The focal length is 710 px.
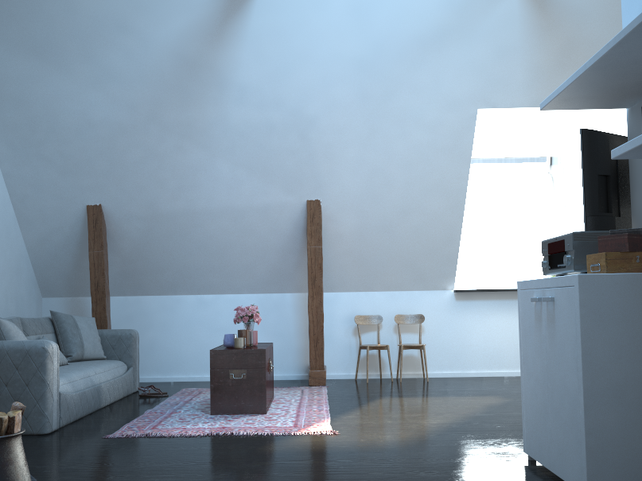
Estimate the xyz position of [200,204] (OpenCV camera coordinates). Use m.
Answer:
(-1.21, -0.36, 7.10)

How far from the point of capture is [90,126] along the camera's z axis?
21.6 feet

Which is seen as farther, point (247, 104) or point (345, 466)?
point (247, 104)

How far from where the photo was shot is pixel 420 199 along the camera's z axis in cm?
711

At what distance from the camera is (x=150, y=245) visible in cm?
738

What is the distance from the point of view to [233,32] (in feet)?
20.0

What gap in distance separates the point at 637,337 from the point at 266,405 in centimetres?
307

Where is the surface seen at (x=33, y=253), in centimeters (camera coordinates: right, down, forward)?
(-305, 13, 741)

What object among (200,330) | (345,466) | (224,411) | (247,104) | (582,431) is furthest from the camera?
(200,330)

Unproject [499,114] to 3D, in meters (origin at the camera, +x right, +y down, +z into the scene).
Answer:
(1.70, -1.19, 6.78)

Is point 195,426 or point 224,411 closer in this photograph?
point 195,426

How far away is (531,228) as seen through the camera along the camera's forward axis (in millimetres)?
24136

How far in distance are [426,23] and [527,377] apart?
11.7ft

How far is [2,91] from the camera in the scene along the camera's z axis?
6.36 metres

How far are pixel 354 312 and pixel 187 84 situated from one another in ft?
9.99

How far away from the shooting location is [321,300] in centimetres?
716

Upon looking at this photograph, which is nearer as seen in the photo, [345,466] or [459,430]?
[345,466]

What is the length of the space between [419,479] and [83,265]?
5.29 meters

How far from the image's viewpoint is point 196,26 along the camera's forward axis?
6056 mm

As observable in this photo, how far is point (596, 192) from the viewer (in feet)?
12.4

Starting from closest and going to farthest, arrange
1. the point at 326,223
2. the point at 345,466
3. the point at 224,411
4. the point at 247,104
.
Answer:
the point at 345,466 → the point at 224,411 → the point at 247,104 → the point at 326,223

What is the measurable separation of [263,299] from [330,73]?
2683 millimetres

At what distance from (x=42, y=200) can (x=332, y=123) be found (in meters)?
3.02
